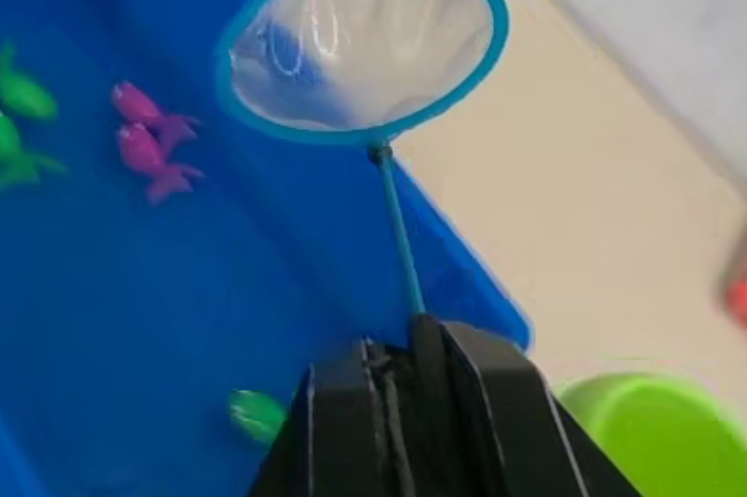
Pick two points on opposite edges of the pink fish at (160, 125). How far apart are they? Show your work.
Real size ≈ 3.4 cm
Opposite edges: (113, 99), (186, 140)
Size in pixels = √((186 - 113)² + (140 - 99)²) = 84 px
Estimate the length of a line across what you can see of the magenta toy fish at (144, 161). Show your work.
Real size ≈ 3.2 cm
Opposite edges: (119, 141), (181, 191)
Size in pixels = √((181 - 119)² + (191 - 141)²) = 80 px
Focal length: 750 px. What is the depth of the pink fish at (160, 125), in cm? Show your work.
Distance from the camera = focal length × real size / size in pixels = 750 × 3.4 / 84 = 30.4 cm
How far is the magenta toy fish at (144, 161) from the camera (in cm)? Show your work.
Distance from the camera = focal length × real size / size in pixels = 750 × 3.2 / 80 = 30.0 cm
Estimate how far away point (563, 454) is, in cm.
6.5
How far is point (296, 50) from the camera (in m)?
0.196
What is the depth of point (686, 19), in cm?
66.3
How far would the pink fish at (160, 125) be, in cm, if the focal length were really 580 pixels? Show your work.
Distance from the camera = focal length × real size / size in pixels = 580 × 3.4 / 84 = 23.5 cm
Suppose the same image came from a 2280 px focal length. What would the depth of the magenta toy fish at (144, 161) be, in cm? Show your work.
Distance from the camera = focal length × real size / size in pixels = 2280 × 3.2 / 80 = 91.2 cm
